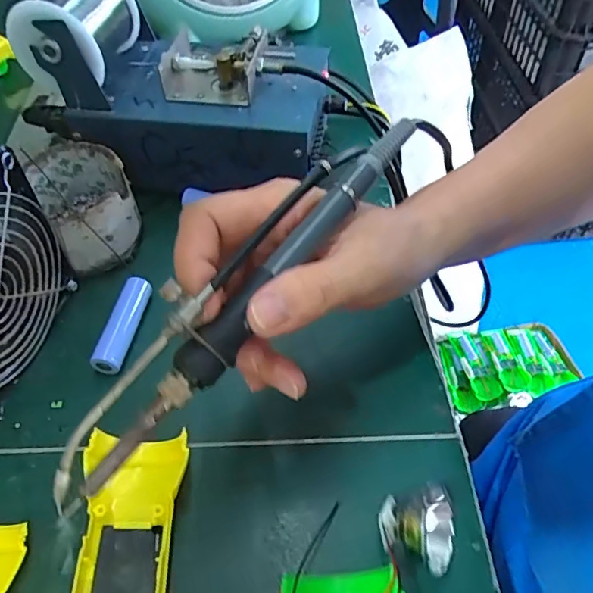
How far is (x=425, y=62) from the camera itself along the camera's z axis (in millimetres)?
731

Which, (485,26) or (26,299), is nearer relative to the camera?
(26,299)

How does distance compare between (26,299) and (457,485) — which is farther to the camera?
(26,299)

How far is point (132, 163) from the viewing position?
0.395 meters

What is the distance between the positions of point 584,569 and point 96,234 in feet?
1.026

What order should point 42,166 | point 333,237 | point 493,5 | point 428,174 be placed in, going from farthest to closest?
point 493,5 → point 428,174 → point 42,166 → point 333,237

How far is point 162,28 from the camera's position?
520 millimetres

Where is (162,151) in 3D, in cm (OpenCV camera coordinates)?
(-9.8, -10.6, 38.5)

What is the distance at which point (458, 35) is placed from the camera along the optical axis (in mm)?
732

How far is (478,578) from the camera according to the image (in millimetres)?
251

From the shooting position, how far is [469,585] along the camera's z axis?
0.817 ft

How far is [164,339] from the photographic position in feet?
0.629

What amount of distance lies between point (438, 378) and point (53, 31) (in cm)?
32.4

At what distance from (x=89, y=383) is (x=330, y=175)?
0.650 feet

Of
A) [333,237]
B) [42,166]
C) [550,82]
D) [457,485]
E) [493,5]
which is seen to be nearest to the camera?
[333,237]

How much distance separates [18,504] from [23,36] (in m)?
0.290

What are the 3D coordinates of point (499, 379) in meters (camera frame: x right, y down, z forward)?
(0.378, 0.157, 1.011)

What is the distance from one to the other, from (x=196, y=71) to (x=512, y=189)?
0.779 feet

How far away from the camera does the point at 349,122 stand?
1.503ft

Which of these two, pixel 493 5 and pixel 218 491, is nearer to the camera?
pixel 218 491

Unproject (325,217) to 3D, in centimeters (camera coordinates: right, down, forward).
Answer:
(1.2, -3.2, 22.2)

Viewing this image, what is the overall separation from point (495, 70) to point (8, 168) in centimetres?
126.9

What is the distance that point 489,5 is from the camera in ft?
4.364
